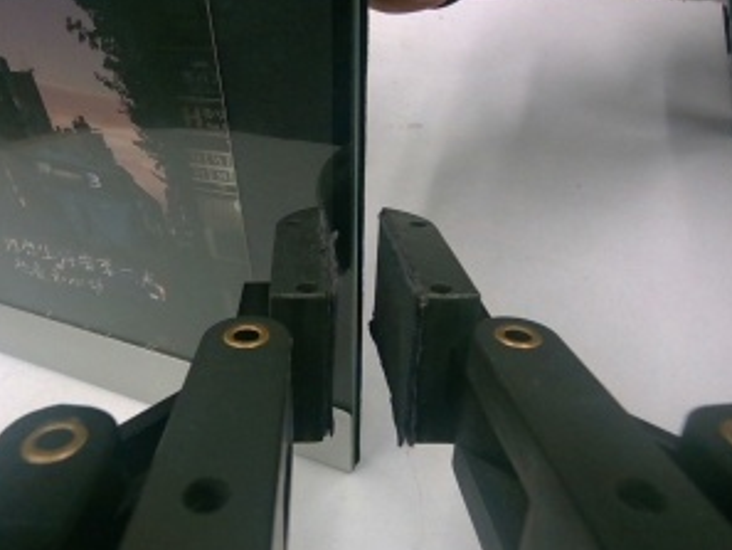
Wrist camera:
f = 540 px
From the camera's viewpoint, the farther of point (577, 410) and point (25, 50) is point (25, 50).
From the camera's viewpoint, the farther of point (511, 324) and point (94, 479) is point (511, 324).
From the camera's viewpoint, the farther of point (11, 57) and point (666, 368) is point (666, 368).
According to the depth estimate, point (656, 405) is 16.6 cm from the camera.
